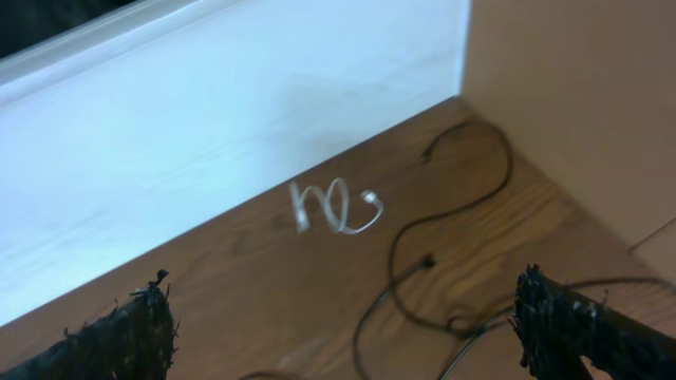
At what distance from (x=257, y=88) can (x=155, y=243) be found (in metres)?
0.365

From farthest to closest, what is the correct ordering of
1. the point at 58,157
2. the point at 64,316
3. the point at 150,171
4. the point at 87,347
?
the point at 64,316 > the point at 150,171 > the point at 58,157 > the point at 87,347

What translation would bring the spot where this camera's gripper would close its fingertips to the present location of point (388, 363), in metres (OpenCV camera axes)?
(0.078, 0.220, 0.401)

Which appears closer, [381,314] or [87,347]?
[87,347]

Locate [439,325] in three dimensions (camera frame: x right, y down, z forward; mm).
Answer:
(157, 205, 510)

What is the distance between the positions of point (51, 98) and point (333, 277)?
1.516 feet

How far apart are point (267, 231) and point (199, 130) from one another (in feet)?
0.755

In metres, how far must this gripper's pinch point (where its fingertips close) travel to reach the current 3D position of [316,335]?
0.485

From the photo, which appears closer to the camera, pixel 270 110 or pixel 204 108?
pixel 204 108

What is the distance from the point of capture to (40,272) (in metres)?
0.580

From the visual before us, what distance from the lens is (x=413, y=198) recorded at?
0.638m

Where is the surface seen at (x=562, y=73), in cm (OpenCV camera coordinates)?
(32.7, -16.6, 48.8)

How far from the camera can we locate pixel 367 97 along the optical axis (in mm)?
630

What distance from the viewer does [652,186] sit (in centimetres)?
44.3

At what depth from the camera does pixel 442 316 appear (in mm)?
517

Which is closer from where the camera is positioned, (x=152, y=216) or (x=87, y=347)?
(x=87, y=347)

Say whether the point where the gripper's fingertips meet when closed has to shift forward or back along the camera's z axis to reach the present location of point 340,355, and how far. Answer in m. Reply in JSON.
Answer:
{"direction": "forward", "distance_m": 0.419}

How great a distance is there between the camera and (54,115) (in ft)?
1.391

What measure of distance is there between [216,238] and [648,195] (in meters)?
0.692

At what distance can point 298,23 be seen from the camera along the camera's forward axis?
478 mm

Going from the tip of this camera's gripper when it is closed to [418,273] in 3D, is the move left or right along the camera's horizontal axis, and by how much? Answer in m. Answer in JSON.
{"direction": "right", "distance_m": 0.137}

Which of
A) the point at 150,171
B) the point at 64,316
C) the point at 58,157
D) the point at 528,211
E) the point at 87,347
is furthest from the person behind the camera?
the point at 64,316

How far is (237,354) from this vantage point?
1.782ft

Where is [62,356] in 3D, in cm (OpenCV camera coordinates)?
(-5.1, 3.1, 6.3)

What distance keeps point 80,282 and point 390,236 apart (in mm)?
582

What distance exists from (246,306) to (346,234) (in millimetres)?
212

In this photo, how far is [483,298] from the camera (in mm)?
520
